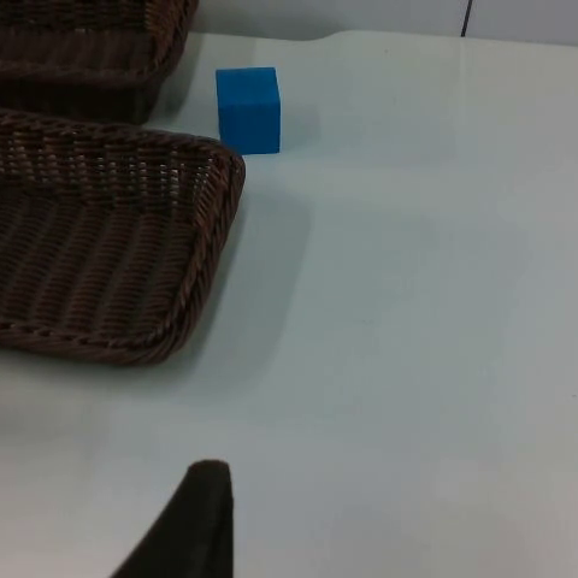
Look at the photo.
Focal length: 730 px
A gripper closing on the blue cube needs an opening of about 4.7 cm.
